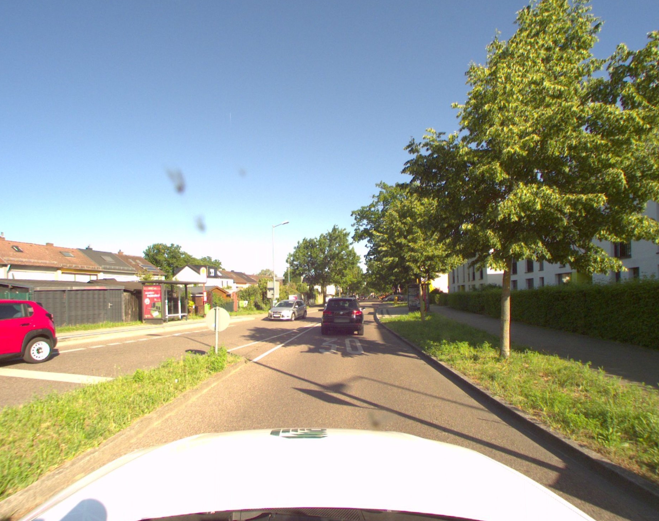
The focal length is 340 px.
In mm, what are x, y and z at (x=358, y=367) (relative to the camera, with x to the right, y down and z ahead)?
(629, 2336, 7528)

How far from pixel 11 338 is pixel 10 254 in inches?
1373

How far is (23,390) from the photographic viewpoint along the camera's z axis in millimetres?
5029

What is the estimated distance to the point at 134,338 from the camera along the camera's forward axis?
1207 cm

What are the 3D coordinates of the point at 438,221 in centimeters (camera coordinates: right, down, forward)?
(224, -77, 761)

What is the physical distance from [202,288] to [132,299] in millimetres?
11154

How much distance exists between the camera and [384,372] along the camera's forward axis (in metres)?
7.11

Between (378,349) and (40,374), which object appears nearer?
(40,374)

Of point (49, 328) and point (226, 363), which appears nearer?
point (226, 363)

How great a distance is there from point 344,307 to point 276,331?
3.67m

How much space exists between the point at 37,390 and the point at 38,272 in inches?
1479

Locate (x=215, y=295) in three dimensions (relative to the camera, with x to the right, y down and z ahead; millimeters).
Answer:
(-9452, 2842, 27579)

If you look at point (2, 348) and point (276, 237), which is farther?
point (276, 237)

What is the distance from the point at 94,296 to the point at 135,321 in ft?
8.28

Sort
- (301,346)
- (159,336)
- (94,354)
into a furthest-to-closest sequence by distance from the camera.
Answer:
(159,336), (301,346), (94,354)

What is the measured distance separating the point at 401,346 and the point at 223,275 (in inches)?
2718

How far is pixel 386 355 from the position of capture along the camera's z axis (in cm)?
935

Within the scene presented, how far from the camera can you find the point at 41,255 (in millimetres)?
34634

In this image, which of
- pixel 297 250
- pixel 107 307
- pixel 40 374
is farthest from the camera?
pixel 297 250

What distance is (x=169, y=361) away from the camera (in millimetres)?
7766

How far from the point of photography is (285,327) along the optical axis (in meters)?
17.4

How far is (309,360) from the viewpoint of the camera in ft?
27.7

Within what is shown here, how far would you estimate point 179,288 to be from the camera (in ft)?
76.5
